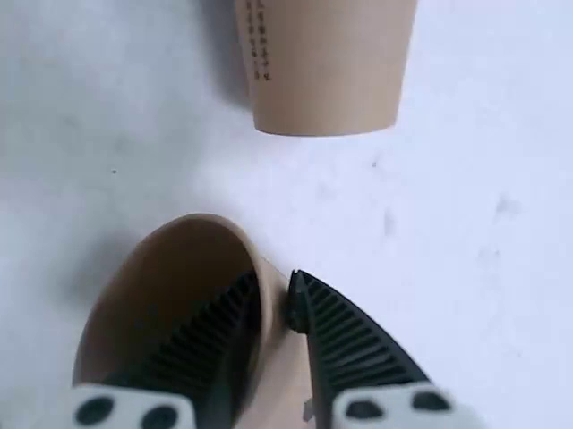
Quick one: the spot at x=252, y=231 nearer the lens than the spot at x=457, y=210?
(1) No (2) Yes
2
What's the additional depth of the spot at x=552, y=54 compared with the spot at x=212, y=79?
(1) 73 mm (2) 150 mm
1
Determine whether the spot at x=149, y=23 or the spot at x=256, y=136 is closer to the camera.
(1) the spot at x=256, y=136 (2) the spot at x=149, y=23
2
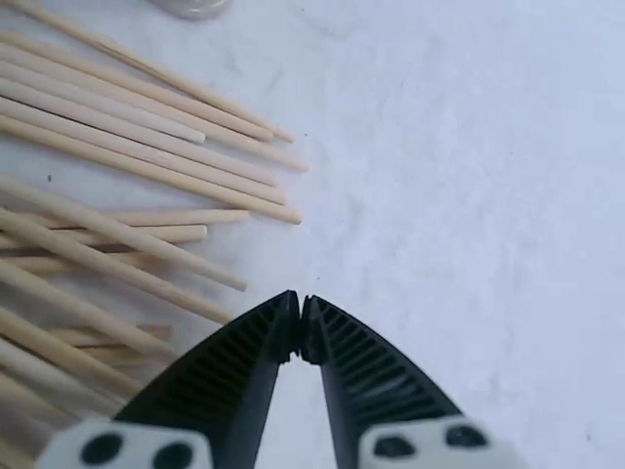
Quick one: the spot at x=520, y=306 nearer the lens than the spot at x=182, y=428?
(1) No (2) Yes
1
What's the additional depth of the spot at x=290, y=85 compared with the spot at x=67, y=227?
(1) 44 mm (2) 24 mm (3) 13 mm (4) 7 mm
1
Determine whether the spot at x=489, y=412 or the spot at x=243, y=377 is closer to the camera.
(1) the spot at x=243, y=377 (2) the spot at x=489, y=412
1
